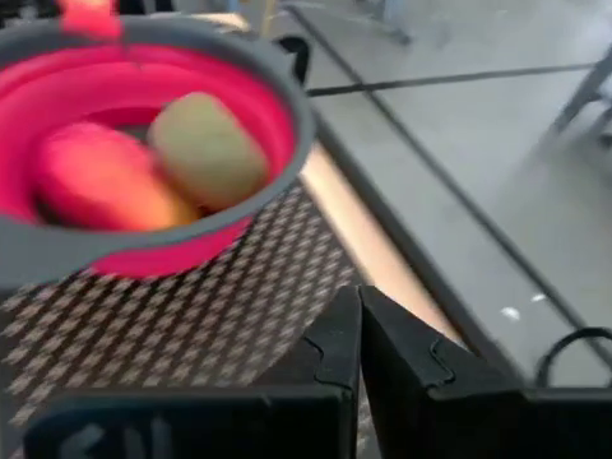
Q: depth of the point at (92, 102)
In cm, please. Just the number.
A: 29.0
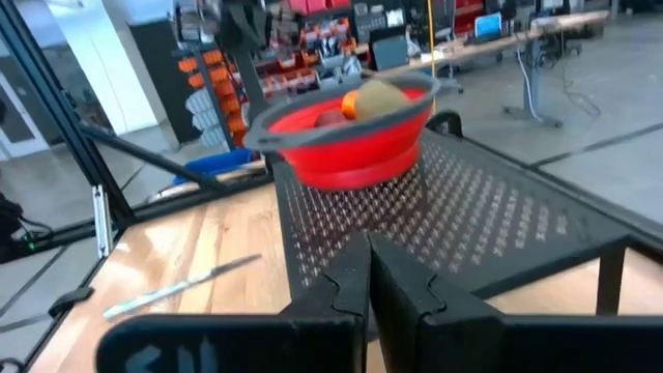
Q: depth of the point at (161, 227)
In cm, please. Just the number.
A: 70.1
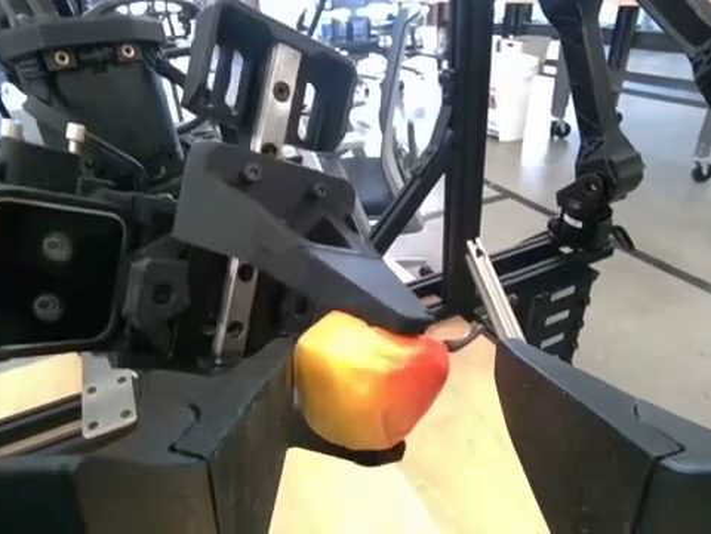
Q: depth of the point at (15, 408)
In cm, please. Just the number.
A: 50.7
